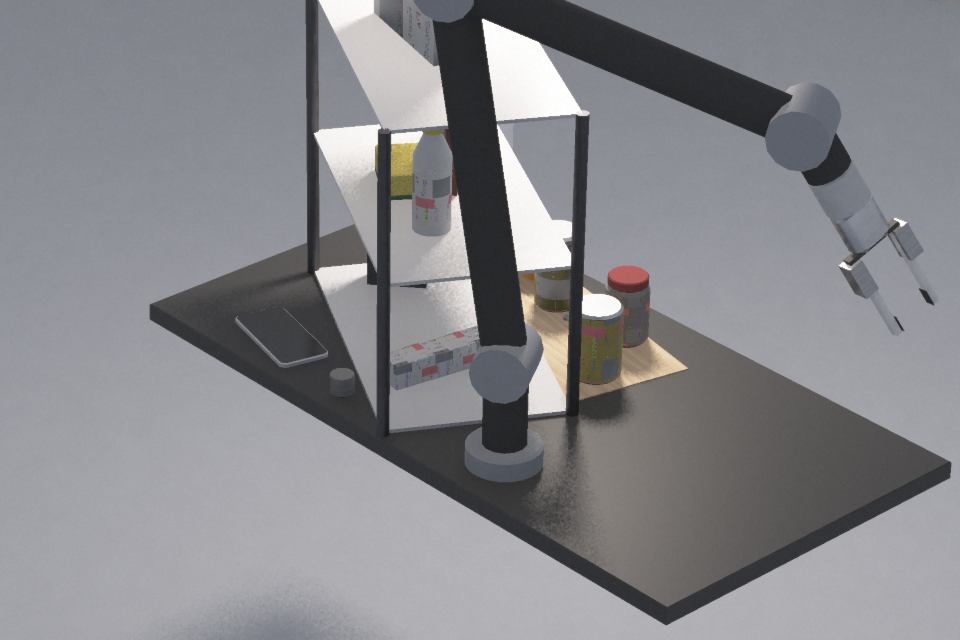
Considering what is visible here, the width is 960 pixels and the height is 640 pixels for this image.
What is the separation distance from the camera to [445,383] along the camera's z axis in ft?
16.144

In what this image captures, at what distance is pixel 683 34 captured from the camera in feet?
25.747

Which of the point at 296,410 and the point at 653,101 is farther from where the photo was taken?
the point at 653,101

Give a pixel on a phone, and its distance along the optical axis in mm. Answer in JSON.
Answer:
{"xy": [281, 337], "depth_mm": 5026}

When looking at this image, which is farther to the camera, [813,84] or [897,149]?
[897,149]

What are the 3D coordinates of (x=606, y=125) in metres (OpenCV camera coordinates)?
(0.268, -0.411, 7.428)

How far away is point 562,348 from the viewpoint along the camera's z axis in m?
5.026

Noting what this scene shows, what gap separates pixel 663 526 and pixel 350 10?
2.883 ft

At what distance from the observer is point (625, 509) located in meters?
4.649

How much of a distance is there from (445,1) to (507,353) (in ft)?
1.639

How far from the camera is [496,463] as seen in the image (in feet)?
15.371

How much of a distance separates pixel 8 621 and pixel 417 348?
1.156m

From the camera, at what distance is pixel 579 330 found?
4.794 meters

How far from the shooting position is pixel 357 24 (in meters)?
4.882

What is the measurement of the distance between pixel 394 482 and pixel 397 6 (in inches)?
58.79

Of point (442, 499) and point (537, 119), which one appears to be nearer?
point (537, 119)

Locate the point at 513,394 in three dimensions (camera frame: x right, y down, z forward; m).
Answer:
(0.044, 0.098, 4.638)

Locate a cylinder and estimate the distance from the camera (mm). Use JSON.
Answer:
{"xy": [342, 382], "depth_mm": 4883}

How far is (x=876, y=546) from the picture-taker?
19.654 feet
